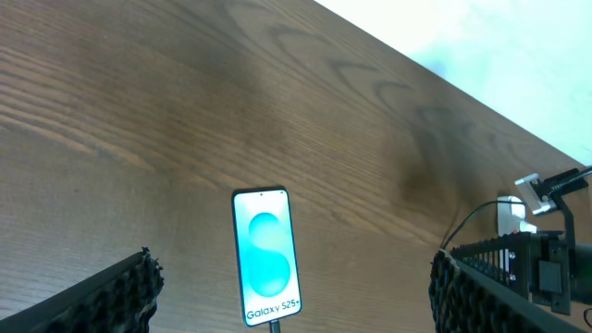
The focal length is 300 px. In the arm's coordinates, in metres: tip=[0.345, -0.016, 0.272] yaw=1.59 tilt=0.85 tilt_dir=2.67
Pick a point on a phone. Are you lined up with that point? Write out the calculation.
Phone: at (264, 235)
Spot straight below the gripper: (178, 255)
Offset right in the image ≈ 0.096 m
Offset up in the image ≈ 0.024 m
Image right, in the arm's axes = (cos(yaw), sin(yaw)) = (cos(1.59), sin(1.59)) = (-0.019, 1.000)
Image up, in the arm's axes = (-sin(yaw), cos(yaw)) = (-1.000, -0.019)
Move = offset right · image right + offset up · image up = 0.096 · (-0.019, 1.000) + 0.024 · (-1.000, -0.019) = (-0.026, 0.096) m
Target = tip + move = (0.345, -0.016) + (-0.026, 0.096) = (0.319, 0.080) m
Distance to move = √((-0.026)² + 0.096²) = 0.099 m
Lined up (within 0.02 m)? 0.099 ≥ 0.02, so no
